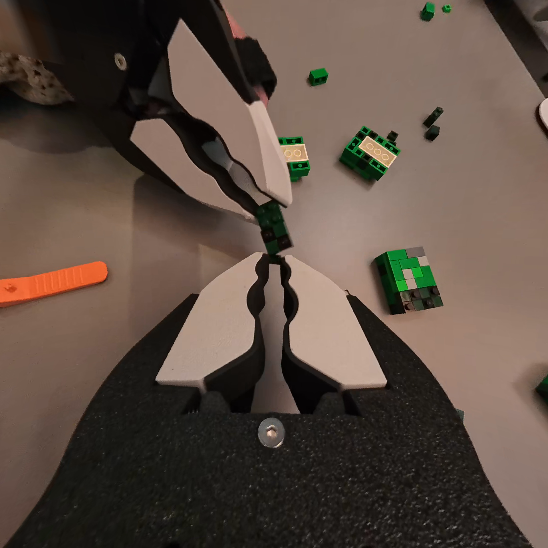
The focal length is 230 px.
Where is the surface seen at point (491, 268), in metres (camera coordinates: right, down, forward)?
(0.192, -0.005, 0.203)

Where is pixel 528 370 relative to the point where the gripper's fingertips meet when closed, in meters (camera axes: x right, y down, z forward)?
(0.203, 0.086, 0.040)

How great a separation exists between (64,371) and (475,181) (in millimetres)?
376

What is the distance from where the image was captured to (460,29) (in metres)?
0.279

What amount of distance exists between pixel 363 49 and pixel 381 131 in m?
0.109

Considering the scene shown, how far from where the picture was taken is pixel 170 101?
0.457ft

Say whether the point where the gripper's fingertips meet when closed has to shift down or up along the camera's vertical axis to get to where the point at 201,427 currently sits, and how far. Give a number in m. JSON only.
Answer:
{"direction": "down", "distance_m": 0.043}

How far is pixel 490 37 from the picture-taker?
0.923 ft

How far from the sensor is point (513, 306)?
0.644ft

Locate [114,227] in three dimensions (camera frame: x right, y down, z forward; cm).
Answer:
(-12.3, -3.6, 17.7)

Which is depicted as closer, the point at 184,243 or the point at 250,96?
the point at 250,96

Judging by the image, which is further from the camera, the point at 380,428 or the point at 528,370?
the point at 528,370

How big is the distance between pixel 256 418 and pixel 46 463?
0.581 feet

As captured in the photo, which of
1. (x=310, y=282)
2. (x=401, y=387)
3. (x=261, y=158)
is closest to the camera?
(x=401, y=387)

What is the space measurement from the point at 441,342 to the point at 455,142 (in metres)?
0.202

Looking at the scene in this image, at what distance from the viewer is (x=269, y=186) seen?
131mm

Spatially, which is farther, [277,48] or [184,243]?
[277,48]

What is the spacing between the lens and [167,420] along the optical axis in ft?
0.167

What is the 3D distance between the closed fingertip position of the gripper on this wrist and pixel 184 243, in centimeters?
8.1

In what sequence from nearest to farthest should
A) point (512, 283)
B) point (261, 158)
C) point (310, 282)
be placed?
point (310, 282) < point (261, 158) < point (512, 283)

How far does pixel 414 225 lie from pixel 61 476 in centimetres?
24.7

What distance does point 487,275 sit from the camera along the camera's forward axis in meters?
0.201

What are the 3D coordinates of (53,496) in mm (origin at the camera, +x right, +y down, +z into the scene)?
(-42, 42, 44)

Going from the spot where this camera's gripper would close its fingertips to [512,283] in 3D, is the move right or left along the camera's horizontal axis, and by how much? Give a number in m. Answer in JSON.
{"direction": "right", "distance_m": 0.209}

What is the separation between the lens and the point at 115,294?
16.5 cm

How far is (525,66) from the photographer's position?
0.903 ft

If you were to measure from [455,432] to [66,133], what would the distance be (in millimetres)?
299
